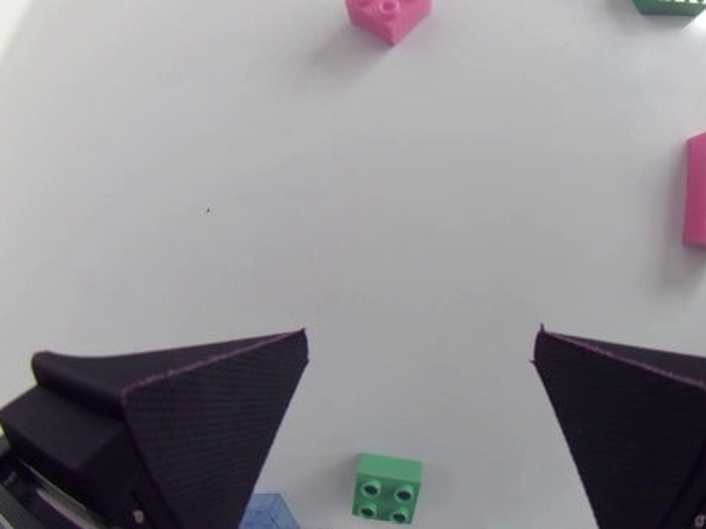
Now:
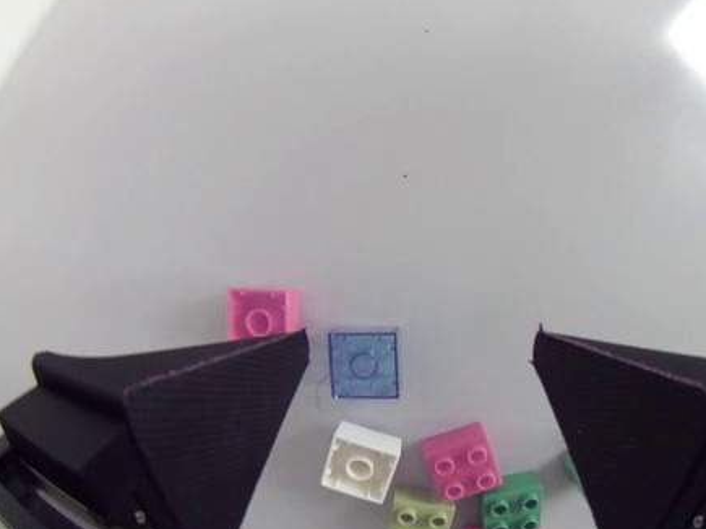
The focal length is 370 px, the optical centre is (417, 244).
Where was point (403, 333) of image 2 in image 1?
[283, 496]
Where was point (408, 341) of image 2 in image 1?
[289, 501]
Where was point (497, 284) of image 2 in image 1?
[341, 458]
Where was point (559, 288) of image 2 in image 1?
[401, 453]
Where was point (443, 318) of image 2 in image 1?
[307, 485]
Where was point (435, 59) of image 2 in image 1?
[222, 246]
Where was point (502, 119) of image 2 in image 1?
[299, 303]
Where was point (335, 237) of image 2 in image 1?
hidden
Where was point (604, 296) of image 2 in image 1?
[455, 449]
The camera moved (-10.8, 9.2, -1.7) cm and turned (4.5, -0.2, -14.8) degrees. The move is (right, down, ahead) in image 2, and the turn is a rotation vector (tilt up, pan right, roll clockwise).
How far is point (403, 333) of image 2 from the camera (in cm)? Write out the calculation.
Same point in image 1: (283, 496)
Lens distortion: too large to triangulate
Estimated depth ≈ 17.4 cm
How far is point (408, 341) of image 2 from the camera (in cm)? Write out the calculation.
Same point in image 1: (289, 501)
Lens distortion: too large to triangulate
Estimated depth ≈ 17.4 cm
